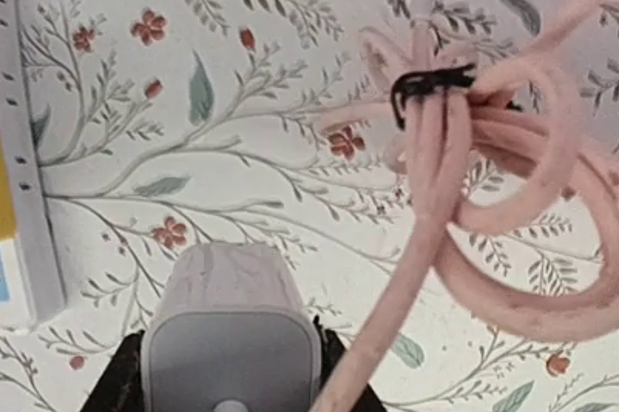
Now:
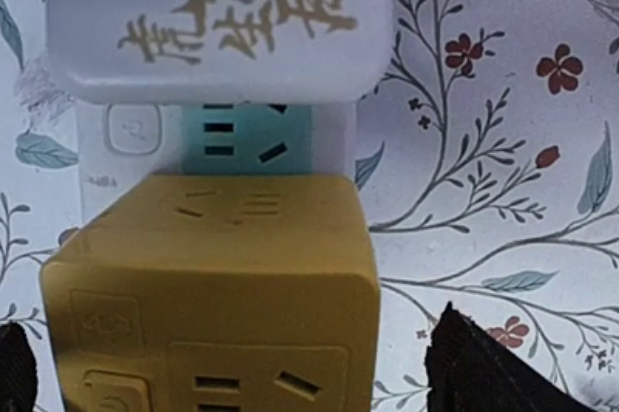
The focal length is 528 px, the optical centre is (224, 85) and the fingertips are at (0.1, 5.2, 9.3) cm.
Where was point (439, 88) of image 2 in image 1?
[73, 64]
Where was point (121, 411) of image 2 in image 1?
out of view
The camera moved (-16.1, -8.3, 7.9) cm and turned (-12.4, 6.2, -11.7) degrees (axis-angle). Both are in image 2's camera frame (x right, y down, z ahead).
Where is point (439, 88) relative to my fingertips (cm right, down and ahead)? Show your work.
Match in image 1: (73, 64)
Lens distortion: significant, but it mostly cancels in the depth
Corrected for the turn = (73, 64) rotated by (12.4, -6.2, 11.7) degrees = (22, -95)
Shift in x = 22 - 439 = -417 px
Pixels from centre = 22 - 224 = -202 px
Depth = (focal length * move right - pixels from centre * move ahead) / shift = (528 * (-16.1) - (-202) * 7.9) / (-417) = (-8500.8 - (-1595.8)) / (-417) = -6905 / (-417) = 16.6 cm
Right of the camera ≈ 7.1 cm
Down from the camera ≈ 0.1 cm
Offset = (right, down, depth) - fingertips = (7.1, 0.1, 16.6) - (0.1, 5.2, 9.3) = (7.0, -5.1, 7.3) cm
If I closed now, would that point be between the fingertips? no
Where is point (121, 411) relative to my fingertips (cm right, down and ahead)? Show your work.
Match in image 1: out of view, so can't triangulate
Depth by eye ≈ 8.4 cm
Right of the camera ≈ -1.9 cm
Down from the camera ≈ 6.1 cm
Offset = (right, down, depth) - fingertips = (-1.9, 6.1, 8.4) - (0.1, 5.2, 9.3) = (-2.0, 0.9, -0.9) cm
If I closed now, would that point be between the fingertips? maybe
